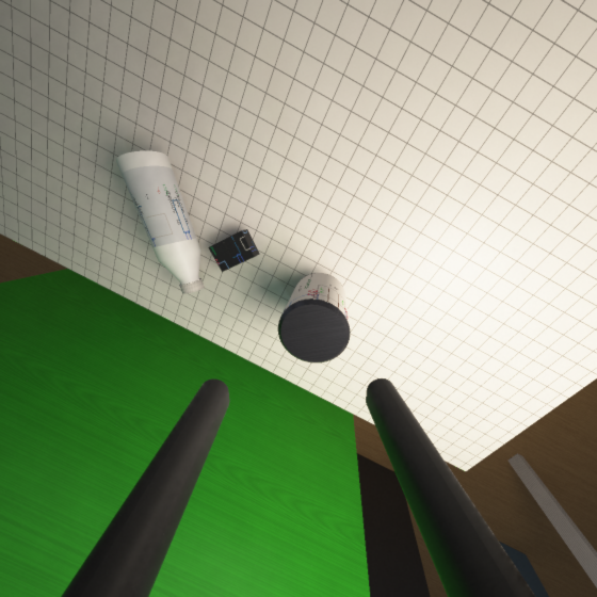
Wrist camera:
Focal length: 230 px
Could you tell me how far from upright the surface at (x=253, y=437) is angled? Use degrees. 0
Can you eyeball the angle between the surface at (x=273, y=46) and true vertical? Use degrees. 90
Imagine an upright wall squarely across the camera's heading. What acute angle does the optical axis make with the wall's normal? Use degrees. 67
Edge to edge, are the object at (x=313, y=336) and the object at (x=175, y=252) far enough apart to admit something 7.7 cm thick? Yes.
